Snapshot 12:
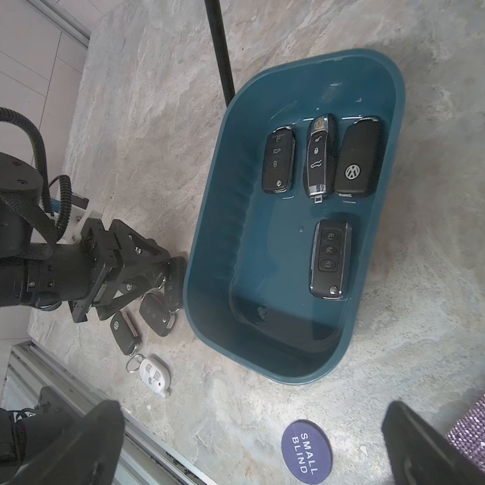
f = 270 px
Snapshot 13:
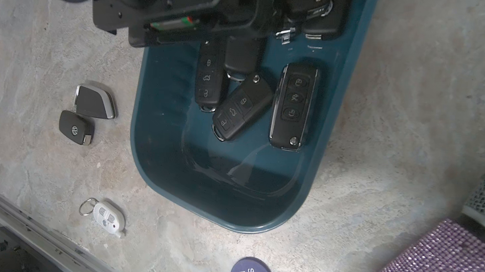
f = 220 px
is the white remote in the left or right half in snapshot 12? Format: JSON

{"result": "left"}

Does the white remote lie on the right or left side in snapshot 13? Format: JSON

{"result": "left"}

